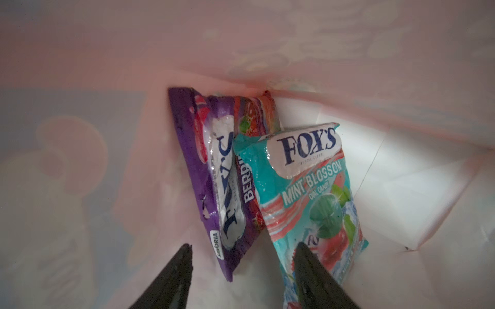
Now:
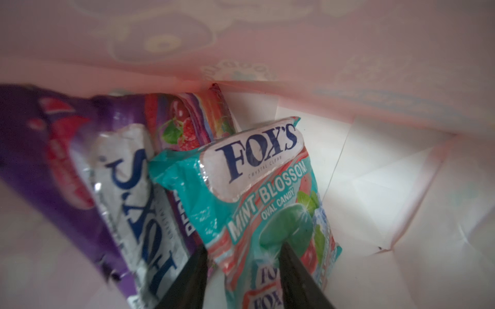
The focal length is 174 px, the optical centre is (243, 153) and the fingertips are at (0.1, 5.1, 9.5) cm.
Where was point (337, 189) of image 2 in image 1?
[368, 189]
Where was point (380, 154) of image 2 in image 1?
[413, 162]
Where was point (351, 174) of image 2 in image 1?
[383, 177]
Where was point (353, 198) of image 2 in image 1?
[385, 201]
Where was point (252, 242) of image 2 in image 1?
[304, 213]
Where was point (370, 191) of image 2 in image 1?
[401, 195]
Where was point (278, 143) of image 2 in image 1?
[321, 142]
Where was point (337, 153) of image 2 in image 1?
[371, 157]
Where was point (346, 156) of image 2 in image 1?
[380, 161]
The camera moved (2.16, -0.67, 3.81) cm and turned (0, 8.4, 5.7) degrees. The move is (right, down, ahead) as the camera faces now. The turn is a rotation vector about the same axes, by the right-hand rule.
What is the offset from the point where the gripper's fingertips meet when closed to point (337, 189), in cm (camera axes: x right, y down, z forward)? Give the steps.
In image 1: (368, 189)
Lens distortion: small
With the camera's turn undone = (368, 189) rotated by (0, -8.4, -5.7) degrees = (335, 176)
Shift in y = 176 − 189 = -13 px
Pixels from centre = 176 − 153 = 23 px
Depth = (focal length × move down − pixels from centre × move ahead) ÷ shift = (174 × (-0.67) − 23 × 3.81) ÷ (-13) = (-116.58 − 87.63) ÷ (-13) = -204.21 ÷ (-13) = 15.7 cm
Right of the camera ≈ 8.4 cm
Down from the camera ≈ 3.0 cm
Offset = (right, down, depth) − fingertips = (8.4, 3.0, 15.7) − (0.1, 5.1, 9.5) = (8.3, -2.1, 6.2) cm
Is that point where the fingertips would close? no
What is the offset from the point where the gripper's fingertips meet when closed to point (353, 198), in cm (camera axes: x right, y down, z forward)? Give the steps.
In image 1: (385, 201)
Lens distortion: small, but non-square pixels can throw off triangulation
Estimated depth ≈ 16.2 cm
Right of the camera ≈ 10.2 cm
Down from the camera ≈ 3.9 cm
Offset = (right, down, depth) − fingertips = (10.2, 3.9, 16.2) − (0.1, 5.1, 9.5) = (10.1, -1.2, 6.7) cm
Is that point where the fingertips would close? no
